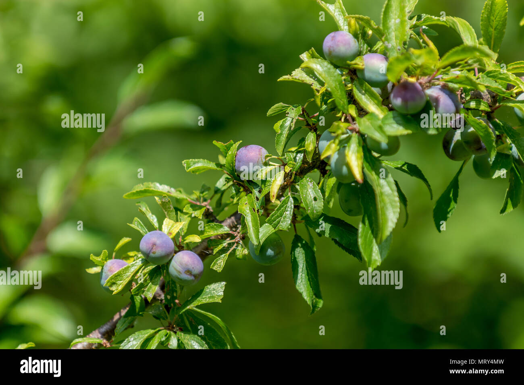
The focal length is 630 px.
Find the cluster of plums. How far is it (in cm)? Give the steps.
Pixel: (162, 255)
Opposite edges: (108, 260), (202, 263)
Apparent span = sqrt((202 - 108)**2 + (263 - 260)**2) = 94 px
Actual span ~ 4.5 cm
Depth = focal length * actual span / apparent span = 630 * 4.5 / 94 = 30.2 cm
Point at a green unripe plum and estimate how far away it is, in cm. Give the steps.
Pixel: (269, 250)
Opposite edges: (253, 259), (283, 242)
Apparent span = sqrt((283 - 253)**2 + (259 - 242)**2) = 34 px
Actual span ~ 1.7 cm
Depth = focal length * actual span / apparent span = 630 * 1.7 / 34 = 31.5 cm
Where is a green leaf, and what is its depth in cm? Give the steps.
Pixel: (382, 197)
Opposite edges: (366, 148), (386, 237)
Apparent span = sqrt((386 - 366)**2 + (237 - 148)**2) = 91 px
Actual span ~ 3.7 cm
Depth = focal length * actual span / apparent span = 630 * 3.7 / 91 = 25.6 cm
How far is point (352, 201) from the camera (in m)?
0.289
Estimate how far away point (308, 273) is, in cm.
30.3
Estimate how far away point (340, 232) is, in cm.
29.5
